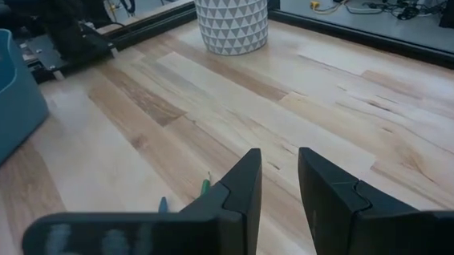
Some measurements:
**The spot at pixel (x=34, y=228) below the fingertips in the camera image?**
Yes.

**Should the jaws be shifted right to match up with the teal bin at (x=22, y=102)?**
no

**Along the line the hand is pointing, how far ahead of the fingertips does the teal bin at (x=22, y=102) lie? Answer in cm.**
Depth-wise, along the approach, the teal bin at (x=22, y=102) lies in front of the fingers by 22.5 cm.

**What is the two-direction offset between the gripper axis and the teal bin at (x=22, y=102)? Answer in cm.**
The sideways and vertical offset from the gripper's axis to the teal bin at (x=22, y=102) is 31.7 cm to the left and 5.1 cm down.

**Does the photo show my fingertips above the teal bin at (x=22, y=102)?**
No.

